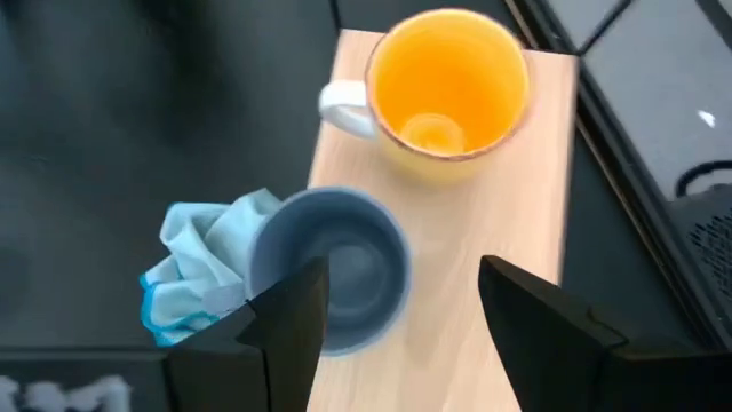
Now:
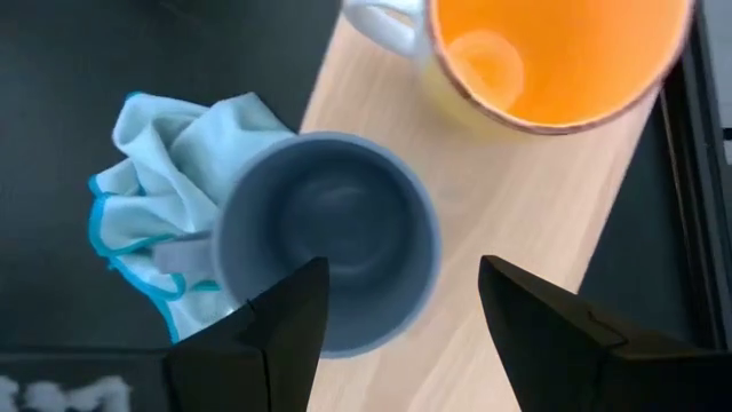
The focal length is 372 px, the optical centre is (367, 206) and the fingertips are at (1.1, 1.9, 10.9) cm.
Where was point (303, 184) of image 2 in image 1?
[308, 246]
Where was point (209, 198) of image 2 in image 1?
[237, 273]
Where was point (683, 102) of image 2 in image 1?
[597, 131]
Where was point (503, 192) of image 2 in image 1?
[473, 222]
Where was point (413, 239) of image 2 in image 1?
[402, 277]
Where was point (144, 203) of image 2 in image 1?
[185, 285]
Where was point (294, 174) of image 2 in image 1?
[299, 234]
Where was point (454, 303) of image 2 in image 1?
[454, 327]
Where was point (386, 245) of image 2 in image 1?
[384, 284]
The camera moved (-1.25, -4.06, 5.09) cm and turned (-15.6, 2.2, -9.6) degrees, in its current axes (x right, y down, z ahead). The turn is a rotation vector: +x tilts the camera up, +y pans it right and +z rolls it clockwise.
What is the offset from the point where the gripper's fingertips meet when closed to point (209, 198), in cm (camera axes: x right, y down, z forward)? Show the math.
In image 1: (237, 273)
Lens distortion: small
With the camera's turn undone = (237, 273) rotated by (15.6, -2.2, 9.6) degrees = (220, 148)
Shift in y = 148 - 198 = -50 px
Pixels from centre = 148 - 206 = -58 px
Depth = (focal length * move down - pixels from centre * move ahead) / shift = (372 * (-4.06) - (-58) * 5.09) / (-50) = (-1510.32 - (-295.22)) / (-50) = -1215.1 / (-50) = 24.3 cm
Right of the camera = (x - centre x) * depth / focal length = (209 - 367) * 24.3 / 372 = -10.3 cm
Down from the camera = (y - centre y) * depth / focal length = (198 - 206) * 24.3 / 372 = -0.5 cm
From the fingertips = (right, down, depth) - fingertips = (-10.3, -0.5, 24.3) - (1.1, 1.9, 10.9) = (-11.4, -2.4, 13.4) cm
Between the fingers? no
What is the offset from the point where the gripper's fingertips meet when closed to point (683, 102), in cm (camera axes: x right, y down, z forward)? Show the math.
In image 1: (597, 131)
Lens distortion: small
With the camera's turn undone = (597, 131) rotated by (15.6, -2.2, 9.6) degrees = (614, 63)
Shift in x = 614 - 683 = -69 px
Pixels from centre = 614 - 367 = 247 px
Depth = (focal length * move right - pixels from centre * move ahead) / shift = (372 * (-1.25) - 247 * 5.09) / (-69) = (-465 - 1257.23) / (-69) = -1722.23 / (-69) = 25.0 cm
Right of the camera: about 21.6 cm
Down from the camera: about -7.1 cm
From the fingertips = (right, down, depth) - fingertips = (21.6, -7.1, 25.0) - (1.1, 1.9, 10.9) = (20.5, -9.0, 14.1) cm
Between the fingers? no
